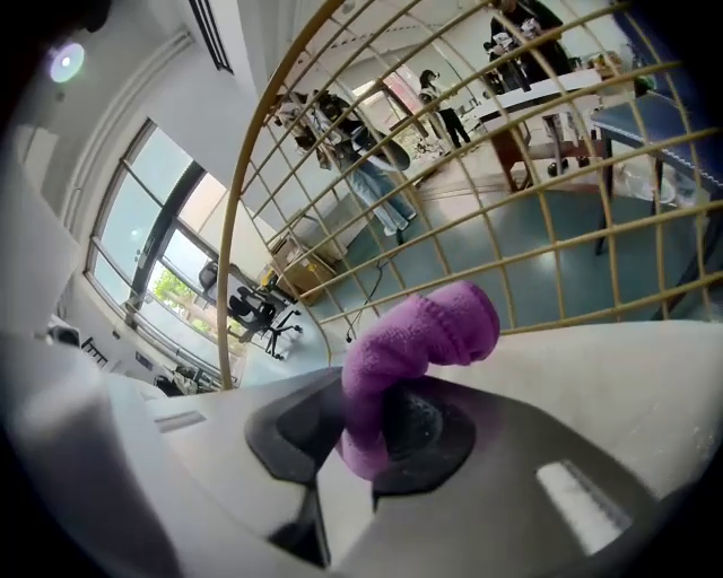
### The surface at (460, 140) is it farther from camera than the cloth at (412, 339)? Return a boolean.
True

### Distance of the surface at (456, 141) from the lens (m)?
2.0

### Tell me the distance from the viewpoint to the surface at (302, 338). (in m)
1.6

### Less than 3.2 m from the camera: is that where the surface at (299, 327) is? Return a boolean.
True

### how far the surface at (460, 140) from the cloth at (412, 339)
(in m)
3.5

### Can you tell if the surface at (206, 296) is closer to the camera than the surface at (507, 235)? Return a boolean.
False

